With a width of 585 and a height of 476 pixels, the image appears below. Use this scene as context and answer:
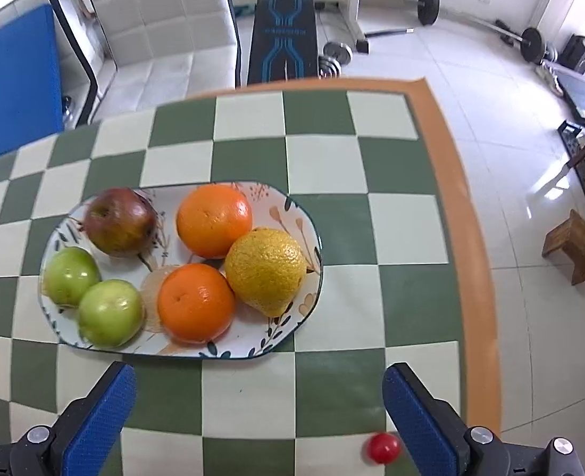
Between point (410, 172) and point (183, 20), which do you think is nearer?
point (410, 172)

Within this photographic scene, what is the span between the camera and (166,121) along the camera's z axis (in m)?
0.361

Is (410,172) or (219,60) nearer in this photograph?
(410,172)

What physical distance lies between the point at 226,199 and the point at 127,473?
0.867 ft

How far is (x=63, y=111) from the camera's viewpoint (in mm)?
764

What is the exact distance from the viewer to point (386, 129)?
0.357 m

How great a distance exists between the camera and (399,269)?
0.961 ft

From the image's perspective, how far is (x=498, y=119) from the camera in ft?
4.517

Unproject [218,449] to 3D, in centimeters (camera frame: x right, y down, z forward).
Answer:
(-5.9, 17.7, 22.8)

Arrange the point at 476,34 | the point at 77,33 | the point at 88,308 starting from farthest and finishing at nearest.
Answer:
the point at 476,34 > the point at 77,33 > the point at 88,308

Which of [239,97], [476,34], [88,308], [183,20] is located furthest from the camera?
[476,34]

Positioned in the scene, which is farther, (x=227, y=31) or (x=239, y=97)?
(x=227, y=31)

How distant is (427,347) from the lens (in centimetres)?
26.5

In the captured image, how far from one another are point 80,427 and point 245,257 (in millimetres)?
174

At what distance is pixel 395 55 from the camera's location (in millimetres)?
1520

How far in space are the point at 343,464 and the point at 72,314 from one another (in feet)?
0.942

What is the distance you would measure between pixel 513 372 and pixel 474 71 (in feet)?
5.250

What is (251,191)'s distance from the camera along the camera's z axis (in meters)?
0.295

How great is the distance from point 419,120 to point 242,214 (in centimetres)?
25.9

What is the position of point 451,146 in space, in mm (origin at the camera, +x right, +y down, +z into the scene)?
(191, -113, 350)

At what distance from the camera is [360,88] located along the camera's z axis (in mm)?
387

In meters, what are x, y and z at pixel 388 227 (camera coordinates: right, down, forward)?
(0.093, -0.011, 0.309)

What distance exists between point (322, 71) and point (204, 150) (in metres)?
1.174
